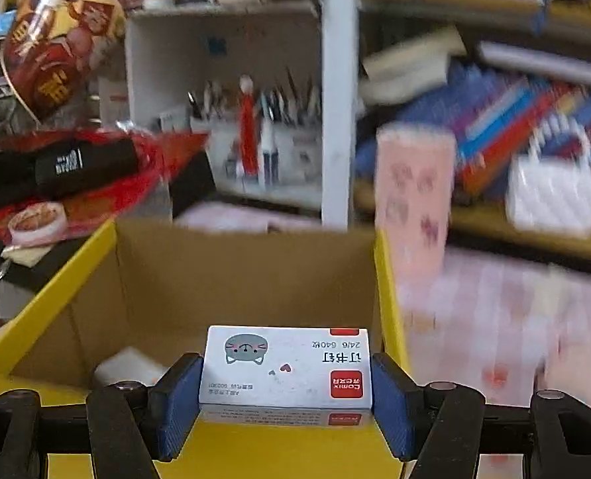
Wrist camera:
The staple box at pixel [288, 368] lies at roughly 0.134 m from the camera.
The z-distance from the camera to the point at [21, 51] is 0.716 m.
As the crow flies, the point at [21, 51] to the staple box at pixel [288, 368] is 0.830 m.
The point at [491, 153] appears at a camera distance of 0.628 m.
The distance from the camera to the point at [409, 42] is 0.616 m.
